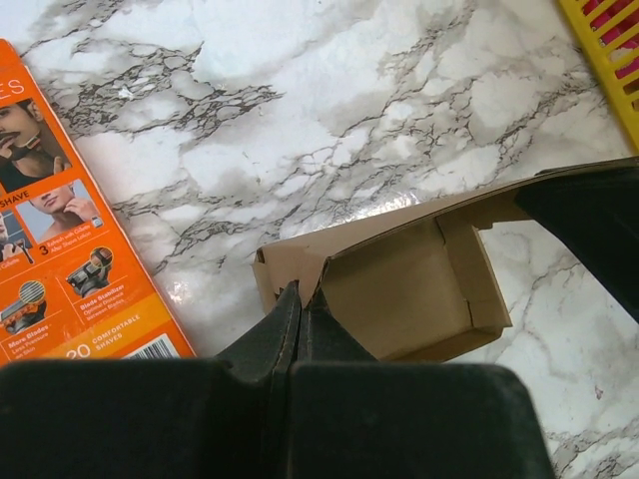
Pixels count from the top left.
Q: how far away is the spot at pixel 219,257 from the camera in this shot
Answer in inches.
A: 8.8
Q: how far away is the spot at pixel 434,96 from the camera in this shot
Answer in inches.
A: 11.1
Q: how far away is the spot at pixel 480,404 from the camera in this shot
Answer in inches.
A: 1.2
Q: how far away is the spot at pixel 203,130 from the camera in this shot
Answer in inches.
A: 9.2
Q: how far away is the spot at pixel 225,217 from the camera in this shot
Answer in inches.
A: 9.0
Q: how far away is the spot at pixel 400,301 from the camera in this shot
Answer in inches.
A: 9.1
